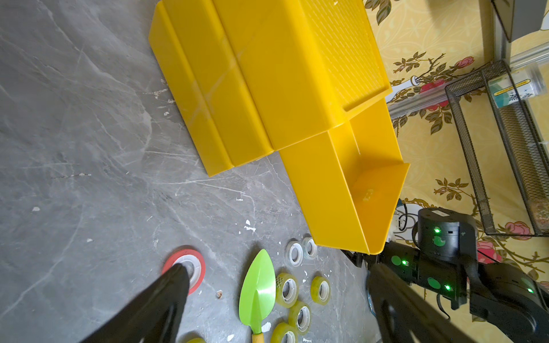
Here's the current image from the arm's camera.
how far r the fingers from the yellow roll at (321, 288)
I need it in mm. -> 388 mm
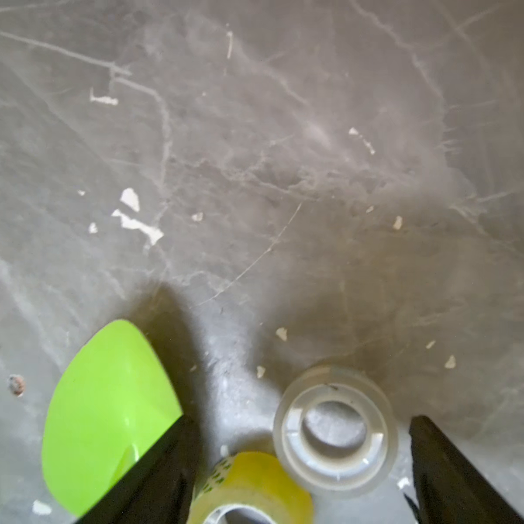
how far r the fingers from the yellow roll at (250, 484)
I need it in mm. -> 37 mm
